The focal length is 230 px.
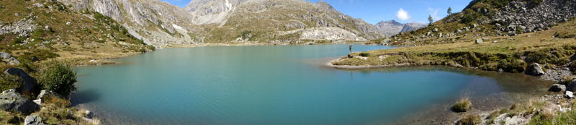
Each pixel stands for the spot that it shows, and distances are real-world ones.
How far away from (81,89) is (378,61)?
45789 mm

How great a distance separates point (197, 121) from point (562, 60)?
1621 inches

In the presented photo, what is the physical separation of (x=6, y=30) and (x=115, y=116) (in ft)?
347

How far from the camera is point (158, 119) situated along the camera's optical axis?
17453 mm

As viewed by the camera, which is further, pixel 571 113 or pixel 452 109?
pixel 452 109

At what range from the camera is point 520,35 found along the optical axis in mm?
62750

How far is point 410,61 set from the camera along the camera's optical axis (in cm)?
4378

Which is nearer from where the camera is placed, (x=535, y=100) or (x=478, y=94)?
(x=535, y=100)

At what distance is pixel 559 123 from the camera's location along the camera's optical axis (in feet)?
18.8

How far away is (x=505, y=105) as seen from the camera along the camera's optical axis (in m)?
17.0

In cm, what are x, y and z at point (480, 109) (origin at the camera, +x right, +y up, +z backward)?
(1387, -337, -1644)

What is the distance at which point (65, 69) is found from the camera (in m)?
22.4

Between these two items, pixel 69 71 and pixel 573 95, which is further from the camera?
pixel 69 71

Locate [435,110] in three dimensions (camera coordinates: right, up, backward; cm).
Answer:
(1109, -358, -1719)

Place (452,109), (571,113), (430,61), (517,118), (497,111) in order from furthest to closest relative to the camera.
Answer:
(430,61)
(452,109)
(497,111)
(517,118)
(571,113)

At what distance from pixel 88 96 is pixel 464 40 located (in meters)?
97.7

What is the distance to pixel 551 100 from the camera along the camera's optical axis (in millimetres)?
16156

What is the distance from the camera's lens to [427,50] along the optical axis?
4925 cm

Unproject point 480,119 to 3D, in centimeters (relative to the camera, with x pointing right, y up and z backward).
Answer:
(1115, -329, -1321)

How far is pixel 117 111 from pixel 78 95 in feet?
31.0

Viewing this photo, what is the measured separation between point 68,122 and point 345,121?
1762 centimetres

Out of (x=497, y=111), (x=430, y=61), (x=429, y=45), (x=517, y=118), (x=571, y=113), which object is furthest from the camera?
(x=429, y=45)

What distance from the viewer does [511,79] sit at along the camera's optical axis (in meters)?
26.1
